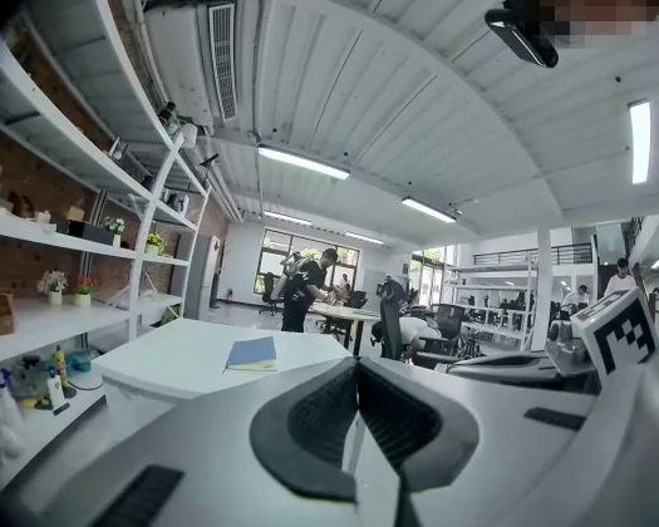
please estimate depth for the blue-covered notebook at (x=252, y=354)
That's 0.573 m.

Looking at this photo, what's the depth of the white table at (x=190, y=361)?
I'd say 0.455 m.

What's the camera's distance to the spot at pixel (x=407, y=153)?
It's 2.205 m away.

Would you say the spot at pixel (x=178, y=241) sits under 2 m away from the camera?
no

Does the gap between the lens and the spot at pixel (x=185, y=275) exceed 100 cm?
yes

